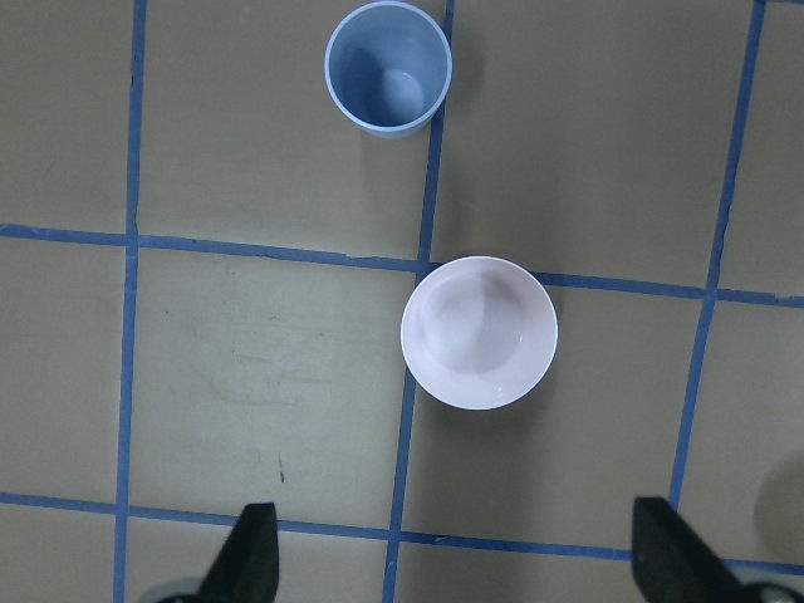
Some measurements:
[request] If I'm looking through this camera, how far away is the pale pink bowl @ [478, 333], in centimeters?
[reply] 48.8
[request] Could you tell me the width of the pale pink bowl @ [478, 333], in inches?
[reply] 4.8
